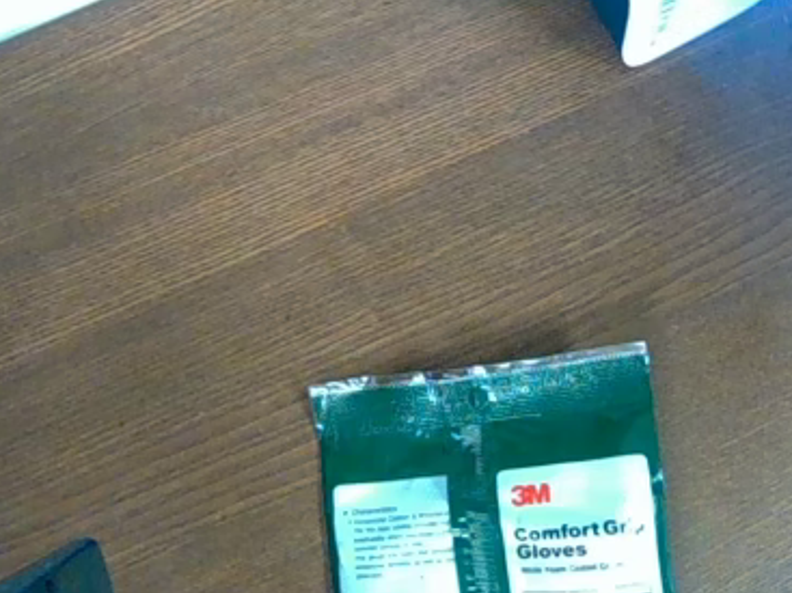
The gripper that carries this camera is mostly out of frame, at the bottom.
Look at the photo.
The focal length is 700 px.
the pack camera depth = 11.0 inches
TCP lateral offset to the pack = 0.7 inches to the right
